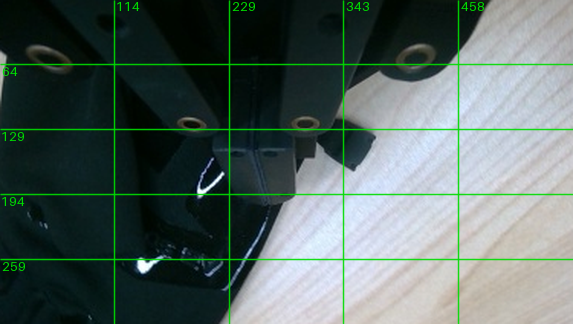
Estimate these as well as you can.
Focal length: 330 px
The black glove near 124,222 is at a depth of 12.3 cm.
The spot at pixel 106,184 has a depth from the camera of 11.7 cm.
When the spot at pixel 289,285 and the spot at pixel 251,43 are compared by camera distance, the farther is the spot at pixel 289,285.
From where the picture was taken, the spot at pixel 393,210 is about 12.1 cm away.
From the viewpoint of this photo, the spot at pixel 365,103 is 11.1 cm away.
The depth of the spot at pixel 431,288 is 12.9 cm.
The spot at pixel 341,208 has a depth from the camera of 12.2 cm.
